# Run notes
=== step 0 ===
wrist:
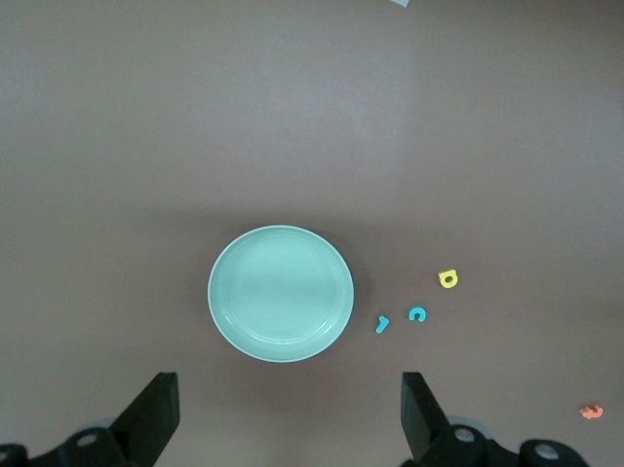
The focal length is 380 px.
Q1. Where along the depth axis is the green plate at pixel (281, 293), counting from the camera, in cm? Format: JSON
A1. {"answer_cm": 53.7}

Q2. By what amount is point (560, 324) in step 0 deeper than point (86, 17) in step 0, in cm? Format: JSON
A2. {"answer_cm": 10.3}

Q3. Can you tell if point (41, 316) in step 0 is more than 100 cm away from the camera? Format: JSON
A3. {"answer": false}

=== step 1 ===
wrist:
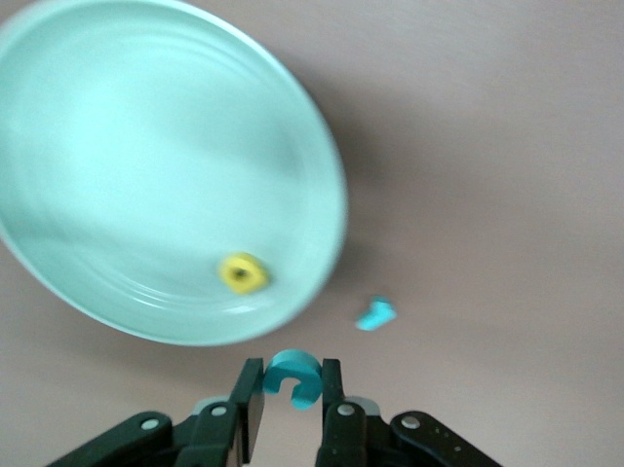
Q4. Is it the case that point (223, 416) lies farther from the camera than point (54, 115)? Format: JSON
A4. {"answer": false}

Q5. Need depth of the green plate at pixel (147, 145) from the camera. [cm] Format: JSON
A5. {"answer_cm": 21.2}

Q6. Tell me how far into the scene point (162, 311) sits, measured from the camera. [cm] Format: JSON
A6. {"answer_cm": 25.4}

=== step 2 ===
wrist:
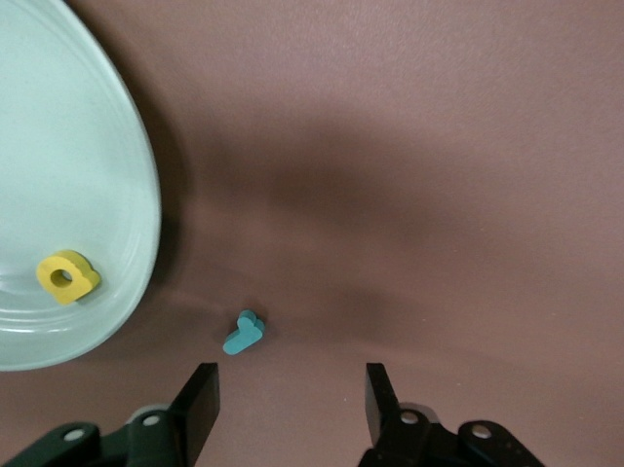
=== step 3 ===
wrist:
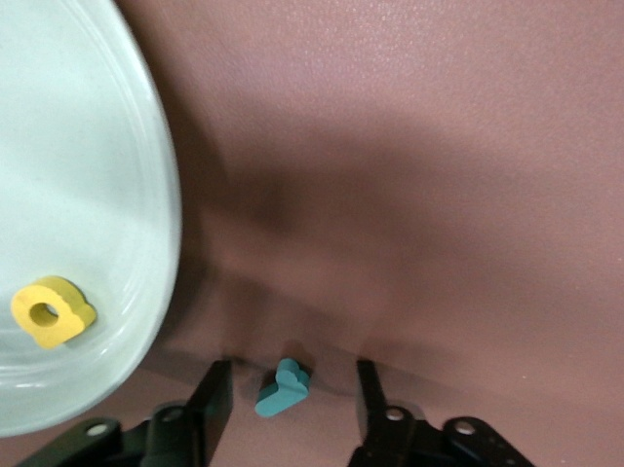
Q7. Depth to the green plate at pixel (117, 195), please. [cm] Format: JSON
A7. {"answer_cm": 13.0}

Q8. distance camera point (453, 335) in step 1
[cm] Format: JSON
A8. {"answer_cm": 26.7}

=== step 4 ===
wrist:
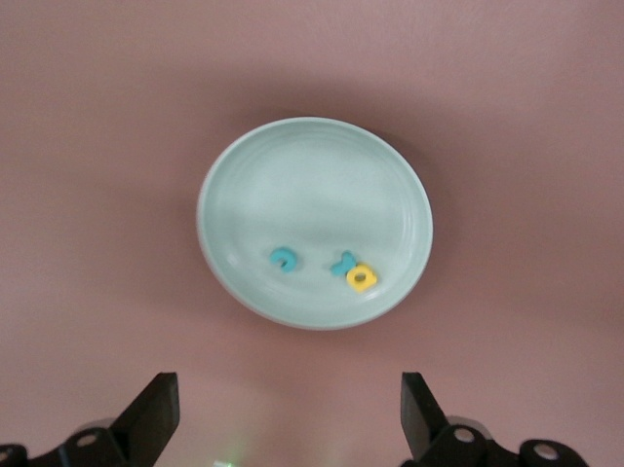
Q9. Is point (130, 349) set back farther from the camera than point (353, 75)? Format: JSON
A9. {"answer": true}

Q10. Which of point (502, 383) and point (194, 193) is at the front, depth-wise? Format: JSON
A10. {"answer": "point (194, 193)"}

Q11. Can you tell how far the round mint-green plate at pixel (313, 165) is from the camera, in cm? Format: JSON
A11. {"answer_cm": 31.7}

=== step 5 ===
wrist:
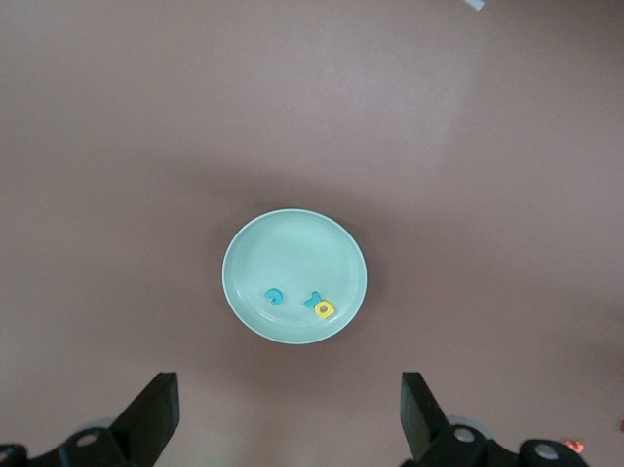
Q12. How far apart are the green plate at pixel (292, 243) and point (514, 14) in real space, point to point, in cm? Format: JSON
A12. {"answer_cm": 38.8}

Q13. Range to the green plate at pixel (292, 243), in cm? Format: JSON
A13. {"answer_cm": 52.7}

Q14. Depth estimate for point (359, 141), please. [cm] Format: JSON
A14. {"answer_cm": 48.7}

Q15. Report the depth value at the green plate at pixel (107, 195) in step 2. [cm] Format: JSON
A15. {"answer_cm": 17.8}

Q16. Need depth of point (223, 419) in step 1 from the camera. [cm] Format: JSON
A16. {"answer_cm": 11.2}

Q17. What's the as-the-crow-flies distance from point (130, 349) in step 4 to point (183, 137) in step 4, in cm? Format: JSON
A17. {"answer_cm": 27.8}

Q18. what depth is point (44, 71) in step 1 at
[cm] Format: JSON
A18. {"answer_cm": 18.9}

